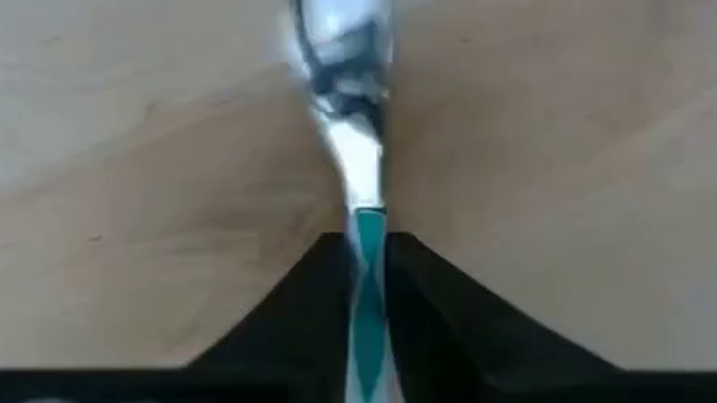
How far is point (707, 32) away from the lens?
0.328ft

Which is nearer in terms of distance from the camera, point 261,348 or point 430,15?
point 261,348

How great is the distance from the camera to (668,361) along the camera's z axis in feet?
0.355

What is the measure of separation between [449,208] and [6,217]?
3.33 inches

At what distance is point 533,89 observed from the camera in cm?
10.2

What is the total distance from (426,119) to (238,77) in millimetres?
35

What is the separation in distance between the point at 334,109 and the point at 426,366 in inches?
1.80

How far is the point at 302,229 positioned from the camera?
10.6 centimetres

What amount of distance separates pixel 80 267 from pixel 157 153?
0.027m

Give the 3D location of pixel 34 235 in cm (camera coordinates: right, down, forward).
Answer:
(-6.3, 0.7, 10.7)

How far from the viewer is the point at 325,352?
0.216 ft

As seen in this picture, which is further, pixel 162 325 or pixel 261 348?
pixel 162 325

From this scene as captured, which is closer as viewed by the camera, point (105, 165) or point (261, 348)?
point (261, 348)

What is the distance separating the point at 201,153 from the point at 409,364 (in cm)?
5.2

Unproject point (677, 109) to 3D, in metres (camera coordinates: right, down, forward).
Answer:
(0.055, -0.016, 0.102)

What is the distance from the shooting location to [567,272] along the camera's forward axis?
0.348 feet

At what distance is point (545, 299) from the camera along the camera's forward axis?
0.351 feet

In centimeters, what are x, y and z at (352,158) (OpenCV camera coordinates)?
(-0.1, -0.8, 10.3)

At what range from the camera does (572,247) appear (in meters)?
0.106

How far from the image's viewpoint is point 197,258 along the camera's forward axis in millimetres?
107
